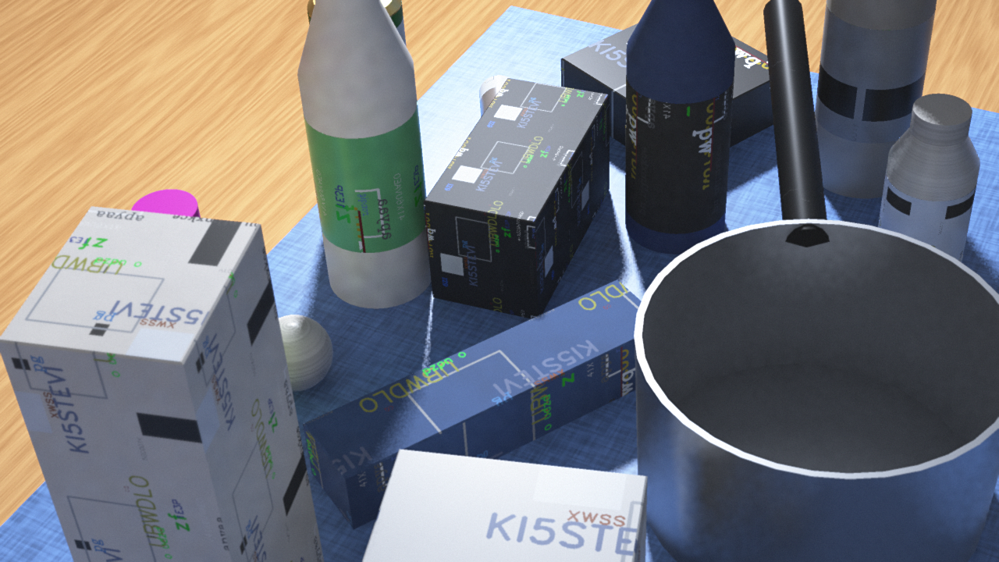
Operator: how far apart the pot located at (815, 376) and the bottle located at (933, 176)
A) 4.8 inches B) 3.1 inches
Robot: A)
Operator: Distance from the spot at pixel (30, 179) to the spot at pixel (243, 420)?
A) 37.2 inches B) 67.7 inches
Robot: B)
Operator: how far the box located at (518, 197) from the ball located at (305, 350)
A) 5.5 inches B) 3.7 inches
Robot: A)
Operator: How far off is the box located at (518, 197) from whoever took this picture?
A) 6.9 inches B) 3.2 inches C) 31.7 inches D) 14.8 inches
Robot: C)
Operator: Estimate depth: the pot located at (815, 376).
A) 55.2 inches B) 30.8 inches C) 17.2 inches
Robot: B)
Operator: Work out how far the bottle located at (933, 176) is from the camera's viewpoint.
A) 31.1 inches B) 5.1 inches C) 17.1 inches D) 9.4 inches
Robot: A)
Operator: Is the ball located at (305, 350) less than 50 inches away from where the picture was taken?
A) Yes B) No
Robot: A)
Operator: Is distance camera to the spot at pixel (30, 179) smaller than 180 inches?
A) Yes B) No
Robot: A)
